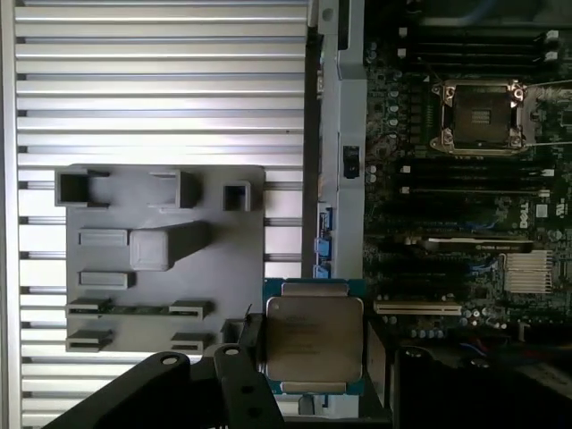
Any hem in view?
no
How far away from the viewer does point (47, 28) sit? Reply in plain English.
The estimated depth of point (47, 28) from the camera is 38.5cm.
